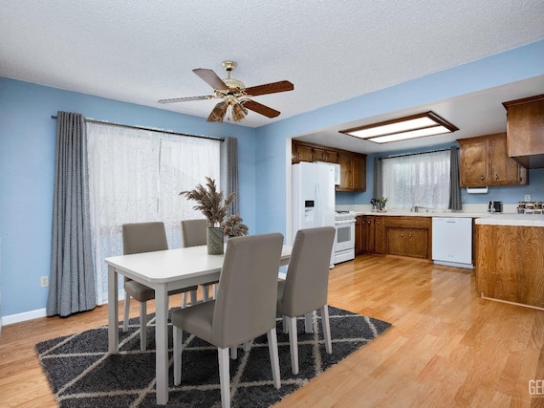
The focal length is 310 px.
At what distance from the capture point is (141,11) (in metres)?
1.92

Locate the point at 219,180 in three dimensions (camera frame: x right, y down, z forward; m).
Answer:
(-0.78, -0.35, 4.48)

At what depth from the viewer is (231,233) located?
7.90 feet

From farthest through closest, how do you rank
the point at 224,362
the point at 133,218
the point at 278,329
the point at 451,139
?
the point at 451,139 → the point at 133,218 → the point at 278,329 → the point at 224,362

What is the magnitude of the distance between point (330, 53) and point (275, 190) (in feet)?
7.95

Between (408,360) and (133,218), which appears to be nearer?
(408,360)

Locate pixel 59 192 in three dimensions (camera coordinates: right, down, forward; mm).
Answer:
(-2166, -117, 3044)

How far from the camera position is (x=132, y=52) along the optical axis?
2433 millimetres

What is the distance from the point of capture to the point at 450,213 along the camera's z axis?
211 inches

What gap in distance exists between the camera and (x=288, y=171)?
456 centimetres

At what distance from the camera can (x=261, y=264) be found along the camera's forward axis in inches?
69.0

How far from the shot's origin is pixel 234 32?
2.18 metres

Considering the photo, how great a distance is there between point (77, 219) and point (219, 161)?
2.01 m

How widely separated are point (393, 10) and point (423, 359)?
2.39 meters

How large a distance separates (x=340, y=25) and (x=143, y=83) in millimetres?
2004

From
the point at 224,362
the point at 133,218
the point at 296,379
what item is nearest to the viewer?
the point at 224,362

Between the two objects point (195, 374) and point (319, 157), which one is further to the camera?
point (319, 157)

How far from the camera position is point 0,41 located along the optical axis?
87.9 inches

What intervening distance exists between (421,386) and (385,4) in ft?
7.79

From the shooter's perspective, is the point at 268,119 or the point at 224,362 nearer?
the point at 224,362

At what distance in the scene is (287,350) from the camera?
93.5 inches

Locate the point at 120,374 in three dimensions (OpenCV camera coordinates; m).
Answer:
(-1.00, 1.13, 1.99)

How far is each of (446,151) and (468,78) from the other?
11.7 ft
